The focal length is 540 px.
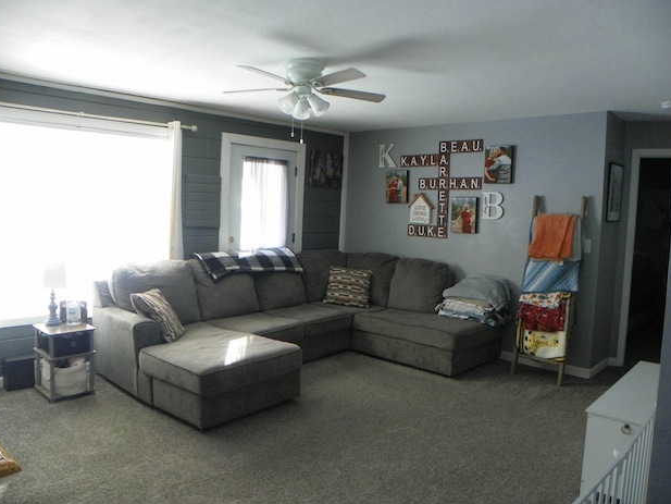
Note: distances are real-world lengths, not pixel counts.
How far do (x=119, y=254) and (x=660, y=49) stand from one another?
4.14 metres

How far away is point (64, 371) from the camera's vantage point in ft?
12.5

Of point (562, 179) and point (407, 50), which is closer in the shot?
point (407, 50)

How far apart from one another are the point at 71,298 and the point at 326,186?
305 centimetres

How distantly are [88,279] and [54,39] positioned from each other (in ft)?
6.84

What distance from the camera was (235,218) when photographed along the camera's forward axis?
5.41m

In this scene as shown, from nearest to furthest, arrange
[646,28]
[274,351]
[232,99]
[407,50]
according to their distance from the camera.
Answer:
[646,28] < [407,50] < [274,351] < [232,99]

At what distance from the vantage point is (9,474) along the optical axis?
2.78m

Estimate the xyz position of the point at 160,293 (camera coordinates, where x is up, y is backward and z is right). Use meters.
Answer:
(-0.33, -4.29, -1.40)

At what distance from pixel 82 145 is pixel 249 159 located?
5.37 feet

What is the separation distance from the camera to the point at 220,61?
3.33 m

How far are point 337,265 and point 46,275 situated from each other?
3034 mm

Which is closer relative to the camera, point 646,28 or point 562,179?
point 646,28

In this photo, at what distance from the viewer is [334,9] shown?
7.76 feet

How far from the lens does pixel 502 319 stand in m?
5.01

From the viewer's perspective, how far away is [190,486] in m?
2.75

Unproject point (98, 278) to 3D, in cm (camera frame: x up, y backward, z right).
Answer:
(-22, -448, -198)

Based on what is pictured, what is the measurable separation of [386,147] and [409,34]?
3437 millimetres

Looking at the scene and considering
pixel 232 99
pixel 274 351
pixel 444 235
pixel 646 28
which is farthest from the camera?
pixel 444 235

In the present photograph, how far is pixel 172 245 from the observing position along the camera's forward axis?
484cm

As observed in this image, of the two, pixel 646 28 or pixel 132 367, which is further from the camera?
pixel 132 367

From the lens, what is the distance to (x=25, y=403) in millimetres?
3736

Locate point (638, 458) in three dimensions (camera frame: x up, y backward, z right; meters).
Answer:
(-0.73, -1.89, 1.08)
